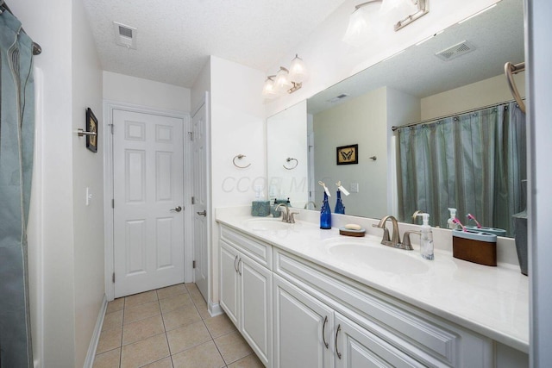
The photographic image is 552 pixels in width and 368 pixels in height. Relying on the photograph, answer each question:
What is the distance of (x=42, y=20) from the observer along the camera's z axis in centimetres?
110

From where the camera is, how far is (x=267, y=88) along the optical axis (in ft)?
6.68

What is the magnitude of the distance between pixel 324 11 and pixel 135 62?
1.83 meters

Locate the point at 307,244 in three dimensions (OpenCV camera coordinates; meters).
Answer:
(0.17, 0.32, 1.15)

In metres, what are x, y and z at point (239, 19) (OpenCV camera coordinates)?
(-0.27, -1.22, 1.61)

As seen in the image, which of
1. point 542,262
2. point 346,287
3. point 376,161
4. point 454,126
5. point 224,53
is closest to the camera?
point 542,262

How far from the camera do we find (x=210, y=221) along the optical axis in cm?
203

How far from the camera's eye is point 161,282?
255 cm

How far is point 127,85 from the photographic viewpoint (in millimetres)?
2395

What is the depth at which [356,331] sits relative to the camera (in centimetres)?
78

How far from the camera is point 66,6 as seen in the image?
3.75ft

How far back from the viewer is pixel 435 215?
1.07 metres

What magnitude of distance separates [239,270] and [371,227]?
0.96m

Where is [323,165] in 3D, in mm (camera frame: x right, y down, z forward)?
(365, -141, 1686)

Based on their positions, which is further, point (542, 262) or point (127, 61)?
point (127, 61)

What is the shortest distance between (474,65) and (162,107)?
9.08ft

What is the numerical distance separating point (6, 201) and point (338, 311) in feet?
4.66

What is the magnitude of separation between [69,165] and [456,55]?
1988 millimetres

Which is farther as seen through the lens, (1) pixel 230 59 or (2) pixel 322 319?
(1) pixel 230 59

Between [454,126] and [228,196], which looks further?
[228,196]

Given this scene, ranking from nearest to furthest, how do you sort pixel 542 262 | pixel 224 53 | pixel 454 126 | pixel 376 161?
pixel 542 262 → pixel 454 126 → pixel 376 161 → pixel 224 53

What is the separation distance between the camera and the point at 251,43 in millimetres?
1878

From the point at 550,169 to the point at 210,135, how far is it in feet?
6.68
